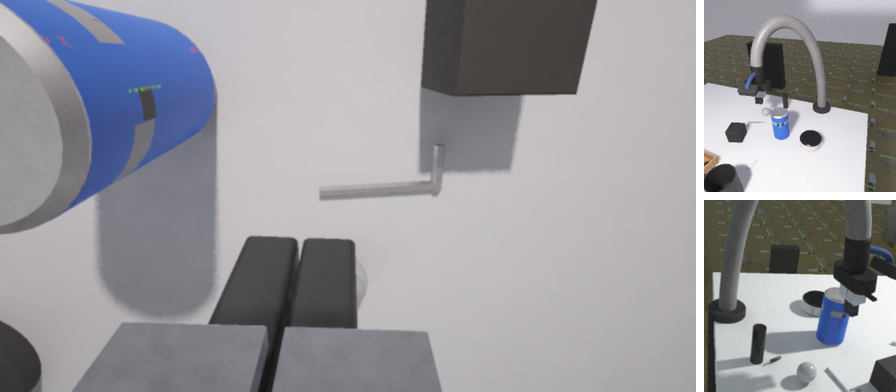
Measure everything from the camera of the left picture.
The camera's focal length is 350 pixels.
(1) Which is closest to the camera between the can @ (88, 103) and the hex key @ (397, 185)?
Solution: the can
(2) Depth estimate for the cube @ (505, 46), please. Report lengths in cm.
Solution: 14.7 centimeters
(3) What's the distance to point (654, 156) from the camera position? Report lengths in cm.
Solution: 23.3 centimeters
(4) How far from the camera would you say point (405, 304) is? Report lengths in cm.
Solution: 26.4 centimeters
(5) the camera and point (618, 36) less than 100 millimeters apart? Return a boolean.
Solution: false
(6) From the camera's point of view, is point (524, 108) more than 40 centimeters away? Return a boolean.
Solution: false
